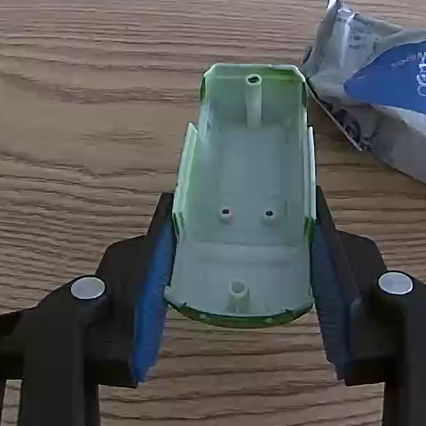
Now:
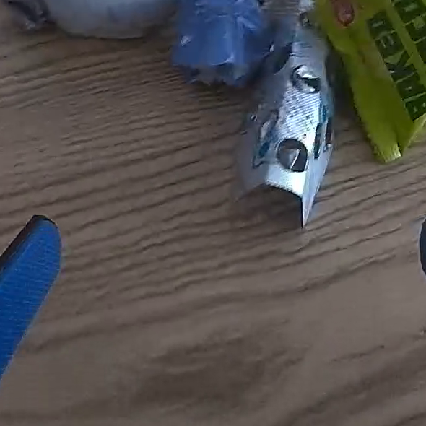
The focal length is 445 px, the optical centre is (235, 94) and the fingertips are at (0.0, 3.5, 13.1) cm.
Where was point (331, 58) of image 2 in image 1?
out of view
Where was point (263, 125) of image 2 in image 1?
out of view
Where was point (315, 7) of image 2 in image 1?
out of view
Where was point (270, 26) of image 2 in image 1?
out of view
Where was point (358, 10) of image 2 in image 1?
out of view
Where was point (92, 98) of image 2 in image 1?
[410, 251]
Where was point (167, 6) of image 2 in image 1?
out of view
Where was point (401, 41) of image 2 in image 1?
out of view
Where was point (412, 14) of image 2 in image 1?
out of view
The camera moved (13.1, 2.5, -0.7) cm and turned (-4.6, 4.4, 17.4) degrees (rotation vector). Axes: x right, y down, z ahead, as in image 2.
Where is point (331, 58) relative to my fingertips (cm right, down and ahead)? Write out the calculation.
In image 1: out of view, so can't triangulate
Depth ≈ 15.6 cm
Right of the camera = (x - centre x) * depth / focal length = (331 - 235) * 15.6 / 445 = 3.4 cm
Down from the camera = (y - centre y) * depth / focal length = (58 - 94) * 15.6 / 445 = -1.3 cm
From the fingertips = (right, down, depth) - fingertips = (3.4, -1.3, 15.6) - (0.0, 3.5, 13.1) = (3.4, -4.8, 2.5) cm
Would the fingertips close on that exact spot? no
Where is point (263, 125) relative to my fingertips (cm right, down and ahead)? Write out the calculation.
In image 1: out of view, so can't triangulate
Depth ≈ 13.7 cm
Right of the camera = (x - centre x) * depth / focal length = (263 - 235) * 13.7 / 445 = 0.9 cm
Down from the camera = (y - centre y) * depth / focal length = (125 - 94) * 13.7 / 445 = 1.0 cm
From the fingertips = (right, down, depth) - fingertips = (0.9, 1.0, 13.7) - (0.0, 3.5, 13.1) = (0.9, -2.5, 0.6) cm
Would the fingertips close on that exact spot? no
